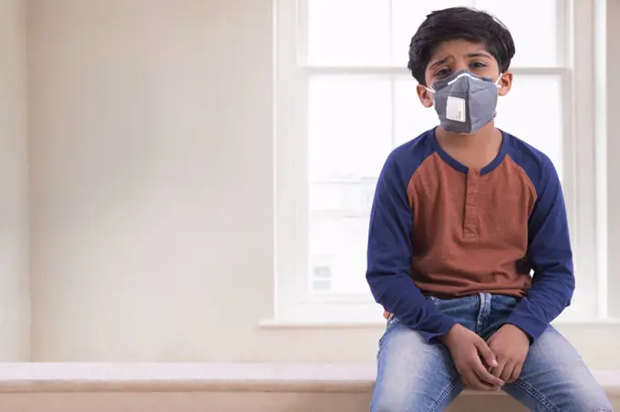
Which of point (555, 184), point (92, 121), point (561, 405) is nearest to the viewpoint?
point (561, 405)

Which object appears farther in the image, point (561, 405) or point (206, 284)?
point (206, 284)

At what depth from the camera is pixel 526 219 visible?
128 centimetres

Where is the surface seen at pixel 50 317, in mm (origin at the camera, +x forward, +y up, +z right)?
(2580, -459, -1066)

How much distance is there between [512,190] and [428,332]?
1.13 feet

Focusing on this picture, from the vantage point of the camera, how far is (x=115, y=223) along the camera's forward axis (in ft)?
8.40

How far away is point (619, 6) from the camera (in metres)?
2.59

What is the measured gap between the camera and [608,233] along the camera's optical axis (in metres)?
2.62

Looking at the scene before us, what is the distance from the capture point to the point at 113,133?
2.55 meters

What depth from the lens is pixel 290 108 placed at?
267cm

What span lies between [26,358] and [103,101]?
1094 mm

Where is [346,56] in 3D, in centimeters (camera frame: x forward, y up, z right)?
(276, 65, 16)

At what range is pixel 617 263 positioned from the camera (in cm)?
263

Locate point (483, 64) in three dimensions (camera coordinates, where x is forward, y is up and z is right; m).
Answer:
(1.30, 0.29, 0.36)

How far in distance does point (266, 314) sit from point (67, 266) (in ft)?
2.75

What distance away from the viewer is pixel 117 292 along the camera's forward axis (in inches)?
101

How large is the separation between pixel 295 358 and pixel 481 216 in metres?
1.51

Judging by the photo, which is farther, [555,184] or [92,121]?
[92,121]

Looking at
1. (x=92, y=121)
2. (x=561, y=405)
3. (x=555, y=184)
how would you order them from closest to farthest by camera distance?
1. (x=561, y=405)
2. (x=555, y=184)
3. (x=92, y=121)

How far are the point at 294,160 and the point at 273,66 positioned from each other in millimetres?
408

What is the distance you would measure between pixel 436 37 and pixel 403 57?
1.48 meters

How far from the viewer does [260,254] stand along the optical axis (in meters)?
2.57

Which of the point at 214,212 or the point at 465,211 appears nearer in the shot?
the point at 465,211
